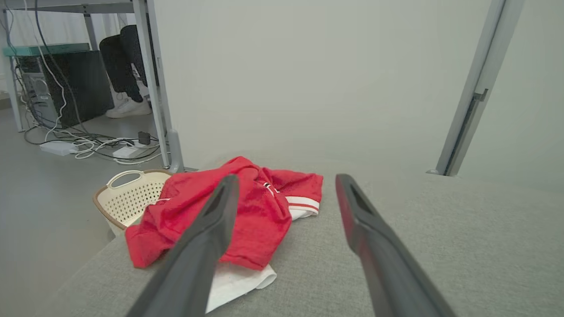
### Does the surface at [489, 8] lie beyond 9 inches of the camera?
Yes.

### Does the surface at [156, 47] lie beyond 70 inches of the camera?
No.

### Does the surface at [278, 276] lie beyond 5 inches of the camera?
Yes.

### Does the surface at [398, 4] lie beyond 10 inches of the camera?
Yes.

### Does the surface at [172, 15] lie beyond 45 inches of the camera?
No.

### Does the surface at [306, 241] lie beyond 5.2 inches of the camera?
Yes.

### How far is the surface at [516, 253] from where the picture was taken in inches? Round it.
10 inches.

